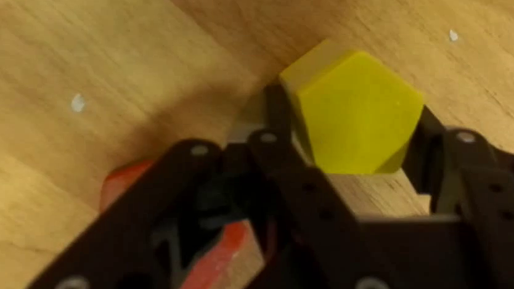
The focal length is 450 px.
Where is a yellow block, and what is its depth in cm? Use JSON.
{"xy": [360, 113], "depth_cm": 13.8}
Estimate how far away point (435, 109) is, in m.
0.191
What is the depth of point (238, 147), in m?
0.130
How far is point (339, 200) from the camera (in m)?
0.092
